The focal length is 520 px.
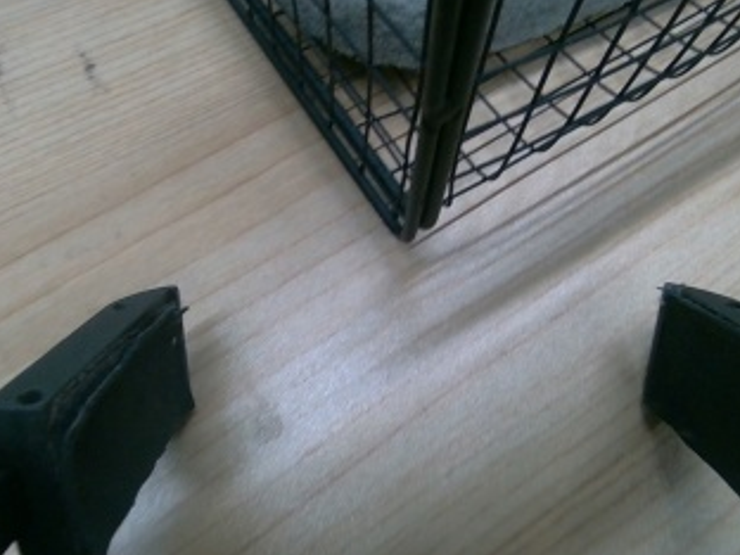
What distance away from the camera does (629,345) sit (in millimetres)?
104

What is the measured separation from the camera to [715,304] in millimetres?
76

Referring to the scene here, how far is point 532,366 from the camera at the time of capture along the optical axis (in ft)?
0.338

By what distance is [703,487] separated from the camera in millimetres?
94

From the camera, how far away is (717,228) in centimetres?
11.4

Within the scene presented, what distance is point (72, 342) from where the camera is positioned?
66mm

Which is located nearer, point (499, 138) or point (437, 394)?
point (437, 394)

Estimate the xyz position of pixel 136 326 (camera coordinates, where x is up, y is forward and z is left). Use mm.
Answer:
(-7, 72, 33)

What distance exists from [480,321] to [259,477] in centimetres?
5.3

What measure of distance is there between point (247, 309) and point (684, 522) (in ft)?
0.299

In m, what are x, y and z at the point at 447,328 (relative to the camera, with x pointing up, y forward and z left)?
(-0.010, 0.106, -0.016)

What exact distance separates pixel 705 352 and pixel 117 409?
0.082 meters

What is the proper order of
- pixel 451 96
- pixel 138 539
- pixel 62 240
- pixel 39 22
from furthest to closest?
pixel 39 22 > pixel 62 240 > pixel 138 539 > pixel 451 96

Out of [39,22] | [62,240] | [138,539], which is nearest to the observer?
[138,539]

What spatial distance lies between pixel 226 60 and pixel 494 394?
10.6 centimetres

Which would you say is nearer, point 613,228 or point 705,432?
point 705,432

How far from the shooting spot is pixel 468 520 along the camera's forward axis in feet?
0.304

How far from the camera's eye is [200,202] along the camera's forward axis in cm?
11.7

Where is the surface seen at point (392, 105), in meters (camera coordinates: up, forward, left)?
(0.042, 0.127, -0.005)

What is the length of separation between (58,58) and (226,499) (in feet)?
0.396

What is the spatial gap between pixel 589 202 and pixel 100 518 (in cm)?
10.9

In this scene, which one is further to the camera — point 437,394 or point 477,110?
point 477,110

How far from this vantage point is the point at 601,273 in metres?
0.111
